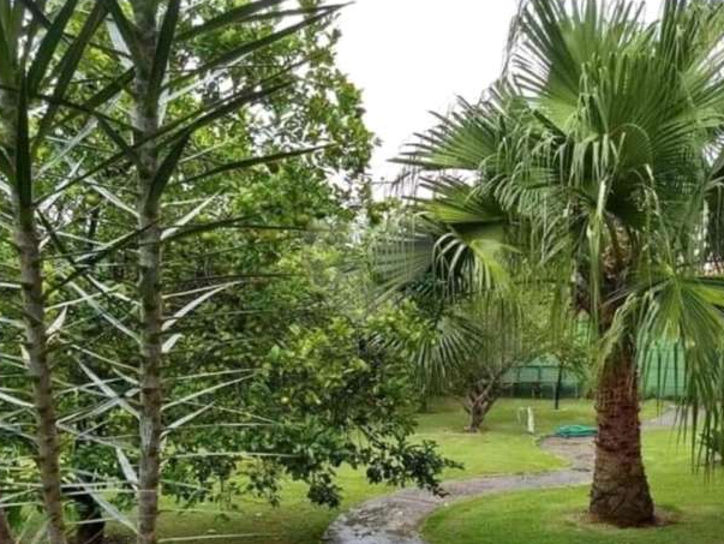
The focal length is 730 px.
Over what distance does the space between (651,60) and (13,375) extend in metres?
3.17

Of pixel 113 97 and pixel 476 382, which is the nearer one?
pixel 113 97

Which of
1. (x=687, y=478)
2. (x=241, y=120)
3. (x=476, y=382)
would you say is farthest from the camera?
(x=476, y=382)

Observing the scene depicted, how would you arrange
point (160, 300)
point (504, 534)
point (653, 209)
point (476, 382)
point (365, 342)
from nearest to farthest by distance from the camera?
point (160, 300)
point (653, 209)
point (365, 342)
point (504, 534)
point (476, 382)

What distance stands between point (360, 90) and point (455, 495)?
4.74m

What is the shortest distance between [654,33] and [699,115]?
0.54 meters

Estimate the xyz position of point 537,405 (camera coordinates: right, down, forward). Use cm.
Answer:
(347, 264, 1441)

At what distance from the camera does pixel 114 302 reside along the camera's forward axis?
859 millimetres

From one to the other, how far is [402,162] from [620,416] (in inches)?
88.3

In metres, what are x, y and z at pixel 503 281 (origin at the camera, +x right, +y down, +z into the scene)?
(0.73, 0.05, 3.74)

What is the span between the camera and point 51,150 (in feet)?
3.57

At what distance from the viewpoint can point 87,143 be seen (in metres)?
0.93

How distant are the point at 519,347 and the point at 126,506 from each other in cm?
380

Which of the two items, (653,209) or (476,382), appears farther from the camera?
(476,382)

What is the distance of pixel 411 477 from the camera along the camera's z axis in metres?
4.28

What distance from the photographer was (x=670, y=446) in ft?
30.0

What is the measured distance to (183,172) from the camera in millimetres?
1759

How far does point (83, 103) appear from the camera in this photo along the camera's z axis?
708 mm

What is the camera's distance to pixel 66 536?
82cm

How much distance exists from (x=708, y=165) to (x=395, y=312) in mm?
1713

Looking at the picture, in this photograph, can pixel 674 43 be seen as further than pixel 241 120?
Yes

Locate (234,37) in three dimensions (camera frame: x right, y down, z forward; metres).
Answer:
(-0.55, -1.01, 3.14)

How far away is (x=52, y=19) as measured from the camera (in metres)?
0.66
